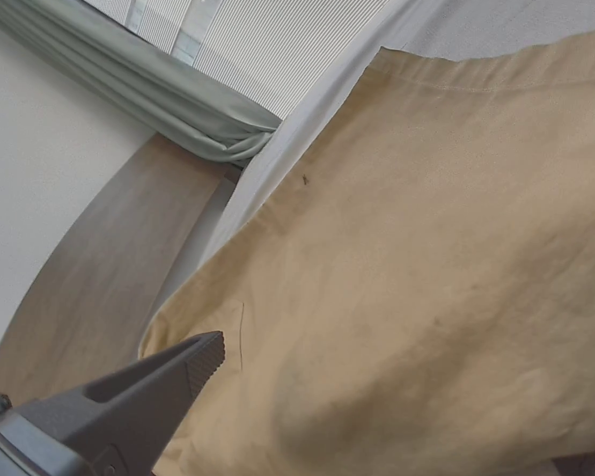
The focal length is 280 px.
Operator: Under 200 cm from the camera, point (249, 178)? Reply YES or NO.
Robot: YES
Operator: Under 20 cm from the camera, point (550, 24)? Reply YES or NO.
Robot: YES
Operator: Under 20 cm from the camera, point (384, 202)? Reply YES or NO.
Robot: YES
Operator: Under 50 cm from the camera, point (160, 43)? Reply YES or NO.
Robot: NO
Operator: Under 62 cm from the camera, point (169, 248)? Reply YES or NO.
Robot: NO
